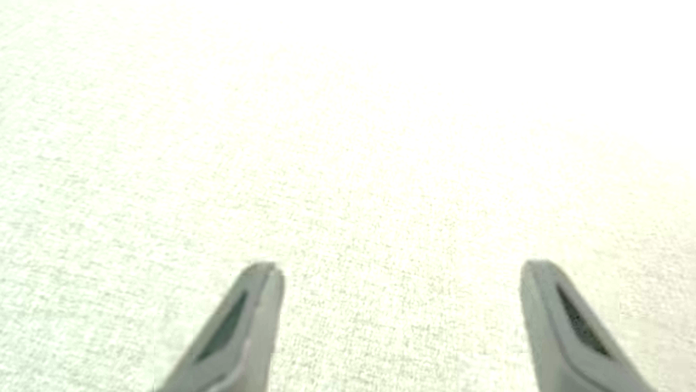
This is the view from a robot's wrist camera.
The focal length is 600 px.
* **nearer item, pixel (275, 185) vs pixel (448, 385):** pixel (448, 385)
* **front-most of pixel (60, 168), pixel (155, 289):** pixel (155, 289)
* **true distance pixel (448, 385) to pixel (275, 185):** 104 millimetres
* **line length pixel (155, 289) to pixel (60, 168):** 70 millimetres
